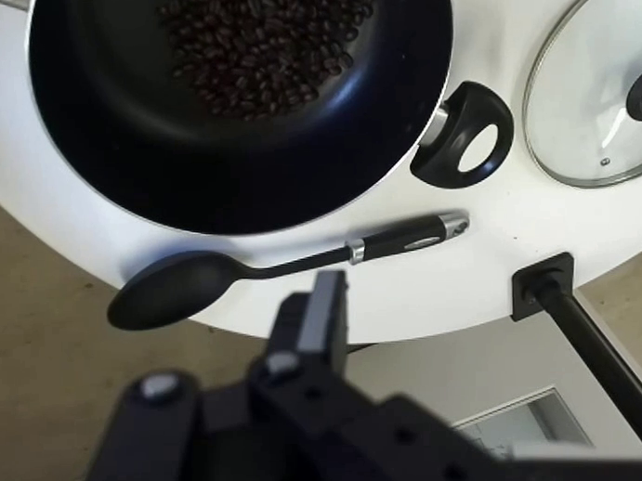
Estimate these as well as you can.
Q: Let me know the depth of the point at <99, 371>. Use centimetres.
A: I'd estimate 185.2 centimetres.
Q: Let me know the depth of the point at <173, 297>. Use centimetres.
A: I'd estimate 61.6 centimetres.
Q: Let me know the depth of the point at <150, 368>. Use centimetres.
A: I'd estimate 190.0 centimetres.
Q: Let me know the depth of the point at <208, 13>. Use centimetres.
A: I'd estimate 47.3 centimetres.
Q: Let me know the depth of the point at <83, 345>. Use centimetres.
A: I'd estimate 176.8 centimetres.
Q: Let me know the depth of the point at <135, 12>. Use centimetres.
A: I'd estimate 46.6 centimetres.
